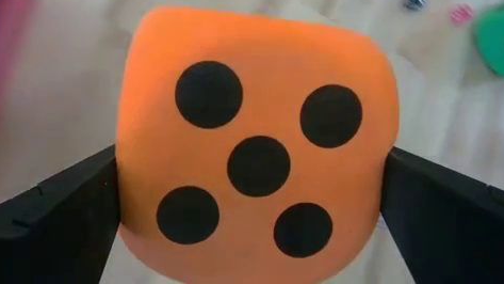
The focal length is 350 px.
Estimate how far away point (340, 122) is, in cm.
9.2
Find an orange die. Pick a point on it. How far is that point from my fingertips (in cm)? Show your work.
Where the fingertips would meet: pixel (252, 155), depth ≈ 11.0 cm
Orange die: pixel (256, 135), depth ≈ 9.0 cm
Forward = object depth - fingertip depth = 9.0 - 11.0 = -2.0 cm
Right of the fingertips ≈ -0.1 cm
Down from the fingertips ≈ -0.9 cm
Total distance = sqrt(forward^2 + right^2 + down^2) = sqrt((-2.0)^2 + (-0.1)^2 + (-0.9)^2) = 2.2 cm
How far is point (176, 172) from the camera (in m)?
0.090
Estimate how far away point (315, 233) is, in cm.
9.6
